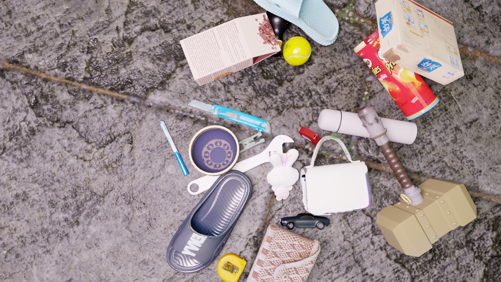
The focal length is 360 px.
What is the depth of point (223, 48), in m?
0.791
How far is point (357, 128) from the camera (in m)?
0.821
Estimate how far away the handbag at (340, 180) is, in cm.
82.5
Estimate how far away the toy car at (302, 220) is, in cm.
82.8
